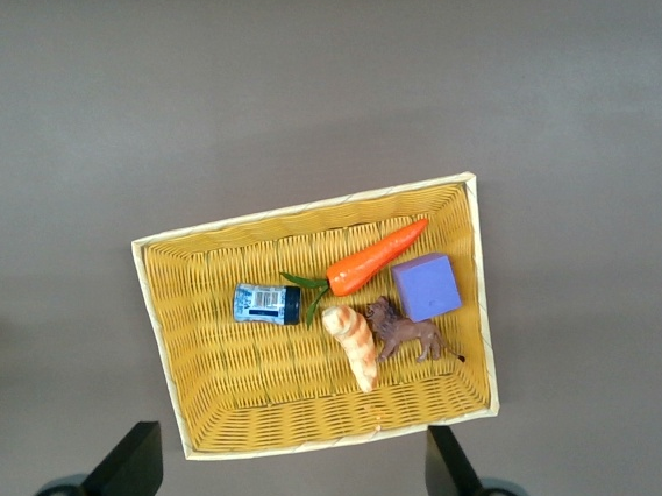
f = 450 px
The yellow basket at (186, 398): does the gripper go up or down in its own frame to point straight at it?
down

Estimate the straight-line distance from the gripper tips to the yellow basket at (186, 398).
43.7 cm

